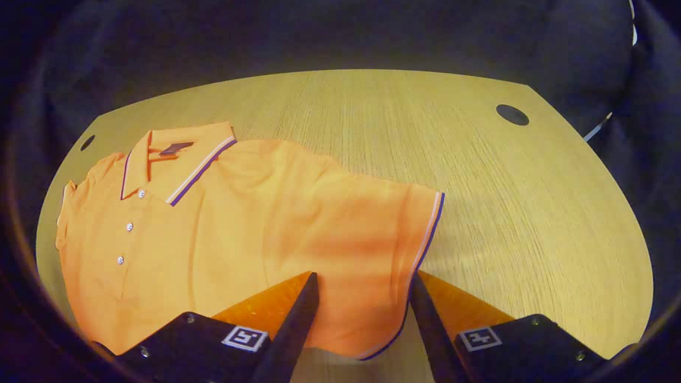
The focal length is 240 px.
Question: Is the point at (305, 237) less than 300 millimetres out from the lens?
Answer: Yep

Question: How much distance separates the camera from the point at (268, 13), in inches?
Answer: About 10.8 inches

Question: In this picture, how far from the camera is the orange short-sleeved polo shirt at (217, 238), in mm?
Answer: About 172 millimetres

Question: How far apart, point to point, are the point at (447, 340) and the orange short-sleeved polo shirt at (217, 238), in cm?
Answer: About 17.5 centimetres

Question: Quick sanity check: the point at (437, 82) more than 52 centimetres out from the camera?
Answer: Nope

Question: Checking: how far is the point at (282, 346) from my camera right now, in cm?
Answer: About 7.5 centimetres

